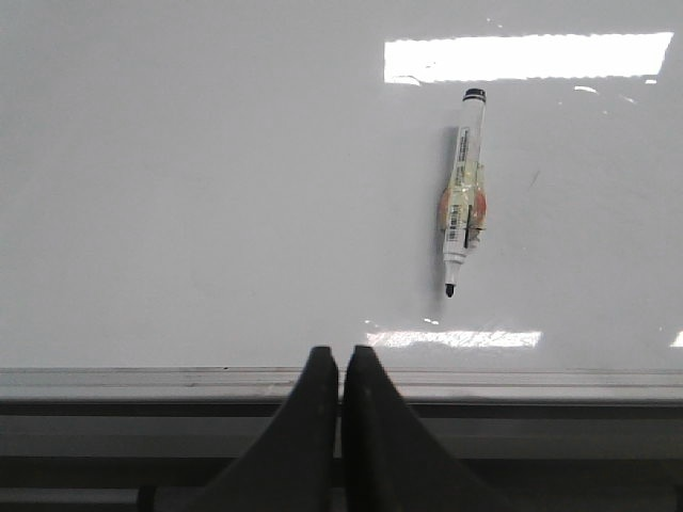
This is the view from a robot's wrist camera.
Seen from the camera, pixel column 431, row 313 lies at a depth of 33.8 centimetres.
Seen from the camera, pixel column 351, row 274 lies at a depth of 34.2 centimetres.
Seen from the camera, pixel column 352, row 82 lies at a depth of 37.9 centimetres.
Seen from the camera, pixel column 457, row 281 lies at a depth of 34.3 centimetres.
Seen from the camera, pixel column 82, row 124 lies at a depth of 36.6 centimetres.
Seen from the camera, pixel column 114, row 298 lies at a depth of 33.4 centimetres.
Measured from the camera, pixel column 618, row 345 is 33.7 centimetres away.
